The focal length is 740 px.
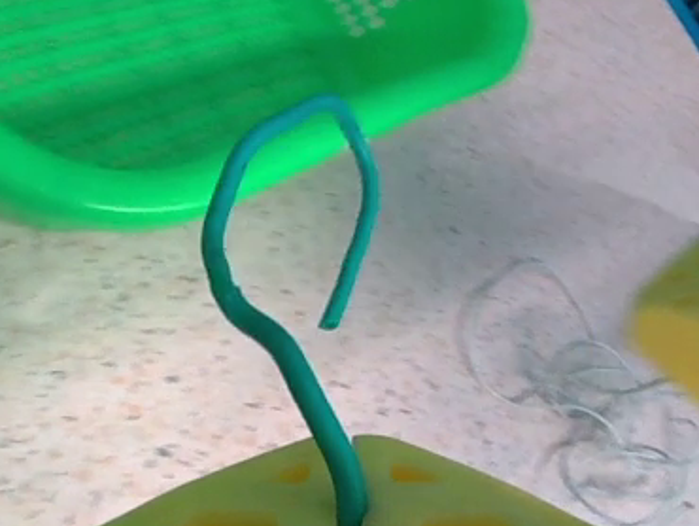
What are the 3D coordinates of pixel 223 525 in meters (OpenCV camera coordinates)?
(-0.012, 0.025, 0.073)

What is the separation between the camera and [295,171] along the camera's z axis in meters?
0.219

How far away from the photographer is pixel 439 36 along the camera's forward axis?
0.333 meters

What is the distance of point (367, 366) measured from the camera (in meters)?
0.323

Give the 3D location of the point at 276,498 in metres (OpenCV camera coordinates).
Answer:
(-0.007, 0.023, 0.076)

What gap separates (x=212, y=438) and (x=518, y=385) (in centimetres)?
16.2

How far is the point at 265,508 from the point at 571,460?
0.323 metres

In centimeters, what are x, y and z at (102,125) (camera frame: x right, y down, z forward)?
(-9.9, -5.5, 29.0)

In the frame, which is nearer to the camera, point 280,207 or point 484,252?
point 280,207

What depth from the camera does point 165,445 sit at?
0.867ft

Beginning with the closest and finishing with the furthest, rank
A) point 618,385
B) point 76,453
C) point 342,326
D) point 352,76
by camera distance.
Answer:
point 76,453 < point 342,326 < point 352,76 < point 618,385

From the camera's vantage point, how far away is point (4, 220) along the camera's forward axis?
0.859 feet

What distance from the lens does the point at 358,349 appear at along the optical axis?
324 millimetres

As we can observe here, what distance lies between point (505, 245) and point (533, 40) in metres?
0.176

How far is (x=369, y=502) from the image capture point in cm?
7.4

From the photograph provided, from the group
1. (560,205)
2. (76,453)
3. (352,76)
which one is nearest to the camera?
(76,453)

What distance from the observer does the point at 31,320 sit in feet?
0.834

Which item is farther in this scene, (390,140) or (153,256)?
(390,140)

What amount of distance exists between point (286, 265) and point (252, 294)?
0.023 meters

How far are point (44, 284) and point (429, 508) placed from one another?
22.2 centimetres

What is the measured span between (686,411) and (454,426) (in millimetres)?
174

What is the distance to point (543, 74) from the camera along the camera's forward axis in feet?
1.593

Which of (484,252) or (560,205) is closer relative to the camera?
(484,252)
